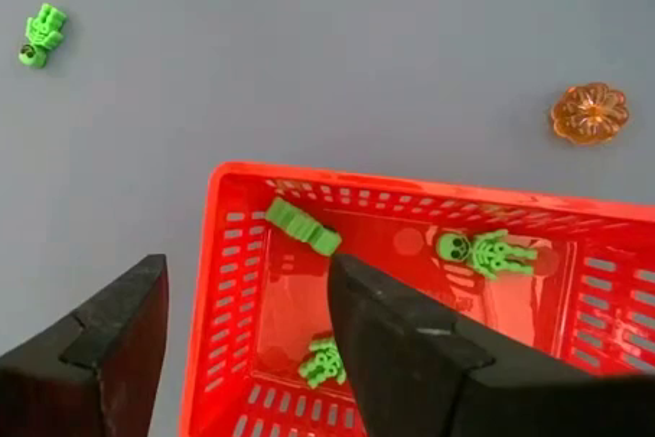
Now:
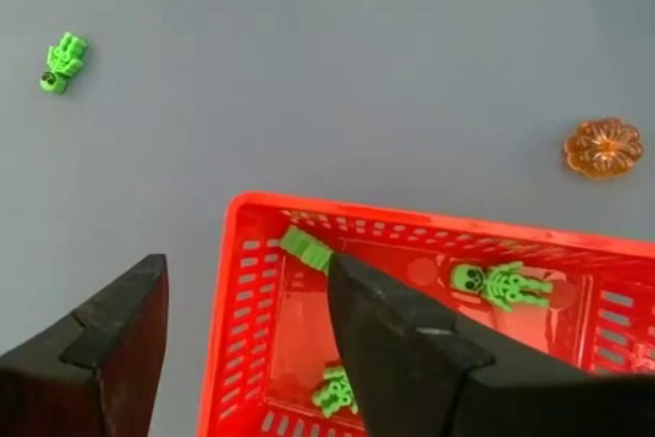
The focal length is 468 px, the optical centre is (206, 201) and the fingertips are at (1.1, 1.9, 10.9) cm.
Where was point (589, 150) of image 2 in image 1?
[575, 115]
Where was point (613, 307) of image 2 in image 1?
[597, 273]
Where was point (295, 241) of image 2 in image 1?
[280, 213]
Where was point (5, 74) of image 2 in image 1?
out of view
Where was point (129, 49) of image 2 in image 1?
[109, 20]
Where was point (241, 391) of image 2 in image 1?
[227, 364]
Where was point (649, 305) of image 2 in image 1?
[632, 268]
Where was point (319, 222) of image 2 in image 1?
[304, 192]
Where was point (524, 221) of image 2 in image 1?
[509, 185]
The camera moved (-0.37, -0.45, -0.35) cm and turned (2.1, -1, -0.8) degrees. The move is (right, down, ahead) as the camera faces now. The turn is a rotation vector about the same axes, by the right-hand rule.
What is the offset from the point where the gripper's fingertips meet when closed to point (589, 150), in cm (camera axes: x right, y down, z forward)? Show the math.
Same point in image 1: (575, 115)
Lens distortion: small, but the shift is too small to rely on once the turn is undone
Estimated depth ~ 17.8 cm
Right of the camera ~ 14.8 cm
Down from the camera ~ -1.9 cm
From the fingertips = (right, down, depth) - fingertips = (14.8, -1.9, 17.8) - (1.1, 1.9, 10.9) = (13.7, -3.8, 6.9) cm
Would closing now pinch that exact spot? no
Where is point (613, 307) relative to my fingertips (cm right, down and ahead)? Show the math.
Same point in image 1: (597, 273)
Lens distortion: small
Without the rotation = (597, 273) rotated by (-2.1, 1, 0.8) degrees = (613, 298)
Parallax in y = 298 - 307 = -9 px, too small to triangulate
Estimated depth ~ 16.9 cm
Right of the camera ~ 14.9 cm
Down from the camera ~ 3.9 cm
From the fingertips = (right, down, depth) - fingertips = (14.9, 3.9, 16.9) - (1.1, 1.9, 10.9) = (13.8, 2.0, 6.0) cm
Would closing now pinch that exact spot? no
